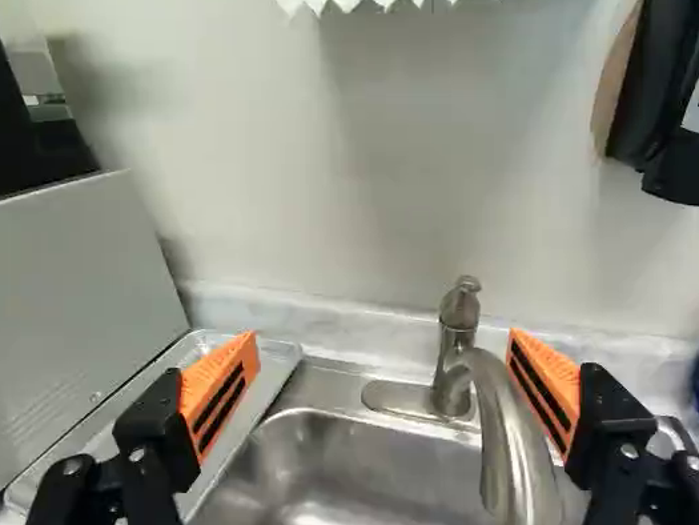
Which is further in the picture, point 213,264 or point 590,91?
point 213,264

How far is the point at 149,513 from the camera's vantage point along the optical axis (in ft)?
0.303

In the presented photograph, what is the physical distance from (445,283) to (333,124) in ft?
0.918

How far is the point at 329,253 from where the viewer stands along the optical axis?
527 mm

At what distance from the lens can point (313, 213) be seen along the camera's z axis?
503 millimetres

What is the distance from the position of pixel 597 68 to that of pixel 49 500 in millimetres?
492

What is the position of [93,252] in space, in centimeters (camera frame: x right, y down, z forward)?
(-34.0, -1.3, 45.5)

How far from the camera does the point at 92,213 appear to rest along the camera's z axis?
44.9 centimetres

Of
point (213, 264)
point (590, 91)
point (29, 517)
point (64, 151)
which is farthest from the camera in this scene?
point (213, 264)

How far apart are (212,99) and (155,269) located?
0.281 m

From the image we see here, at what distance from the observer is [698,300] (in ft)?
1.208

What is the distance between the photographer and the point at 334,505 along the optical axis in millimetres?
505

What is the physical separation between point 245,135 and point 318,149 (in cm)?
11.4

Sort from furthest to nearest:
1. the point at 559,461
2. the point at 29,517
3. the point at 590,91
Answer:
the point at 559,461
the point at 590,91
the point at 29,517

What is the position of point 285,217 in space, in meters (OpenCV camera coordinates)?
(-0.101, -0.071, 0.522)

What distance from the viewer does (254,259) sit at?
58.3 cm

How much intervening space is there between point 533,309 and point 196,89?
0.585 metres

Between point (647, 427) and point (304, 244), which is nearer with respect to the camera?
point (647, 427)

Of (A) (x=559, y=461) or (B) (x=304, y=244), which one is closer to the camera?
(A) (x=559, y=461)

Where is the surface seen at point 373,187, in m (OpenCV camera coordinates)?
(0.034, -0.106, 0.452)

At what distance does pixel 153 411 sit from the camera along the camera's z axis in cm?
11.7

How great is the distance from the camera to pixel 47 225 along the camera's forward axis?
0.402 metres

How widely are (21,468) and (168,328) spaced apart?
0.786ft
